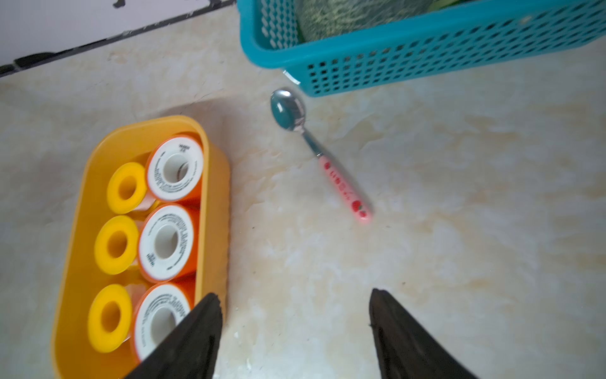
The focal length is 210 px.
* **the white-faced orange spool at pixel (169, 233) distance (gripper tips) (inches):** 7.4
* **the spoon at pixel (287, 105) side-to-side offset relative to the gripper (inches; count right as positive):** -0.5
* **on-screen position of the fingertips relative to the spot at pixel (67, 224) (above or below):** below
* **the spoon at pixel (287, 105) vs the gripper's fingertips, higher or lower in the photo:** higher
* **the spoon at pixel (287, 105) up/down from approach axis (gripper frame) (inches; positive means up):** 2.0
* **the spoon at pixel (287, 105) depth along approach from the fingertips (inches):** 7.9
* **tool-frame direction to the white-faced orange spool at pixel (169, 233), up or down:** down
